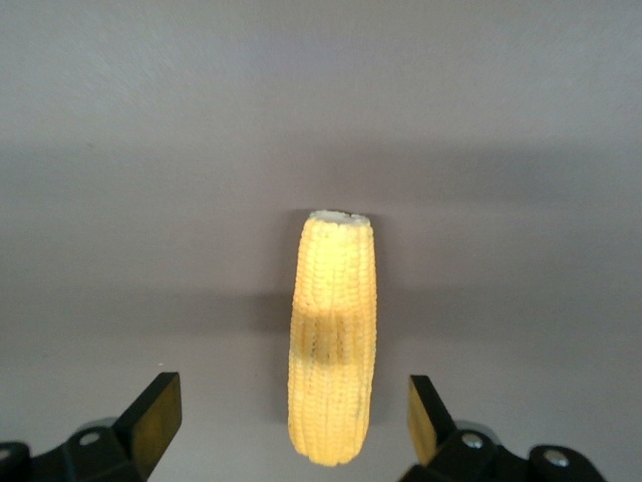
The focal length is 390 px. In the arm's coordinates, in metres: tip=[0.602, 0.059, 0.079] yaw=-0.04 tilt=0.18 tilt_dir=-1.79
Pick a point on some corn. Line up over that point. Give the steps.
Corn: pixel (333, 326)
Where the gripper would land: (304, 334)
Offset right in the picture ≈ 0.016 m
Offset up in the picture ≈ 0.006 m
Picture right, in the arm's axes = (cos(yaw), sin(yaw)) = (cos(-0.04), sin(-0.04)) = (0.999, -0.040)
Picture up, in the arm's axes = (-sin(yaw), cos(yaw)) = (0.040, 0.999)
Move = offset right × picture right + offset up × picture up = 0.016 × (0.999, -0.040) + 0.006 × (0.040, 0.999) = (0.016, 0.005) m
New position = tip + move = (0.602, 0.059) + (0.016, 0.005) = (0.618, 0.064) m
Distance to move = √(0.016² + 0.005²) = 0.017 m
Lined up before the move (within 0.02 m)? 0.017 < 0.02, so yes
